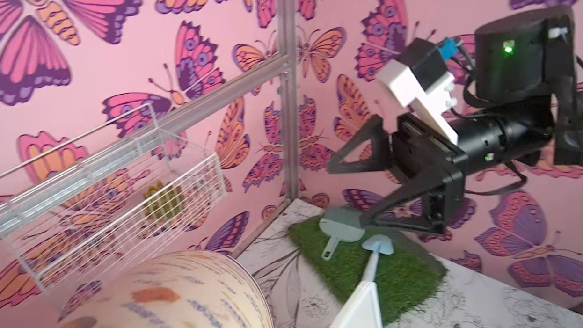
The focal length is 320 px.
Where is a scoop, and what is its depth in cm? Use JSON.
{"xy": [339, 224], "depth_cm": 87.0}
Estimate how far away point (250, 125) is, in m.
0.792
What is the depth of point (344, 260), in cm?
77.9
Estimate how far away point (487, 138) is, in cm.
30.4
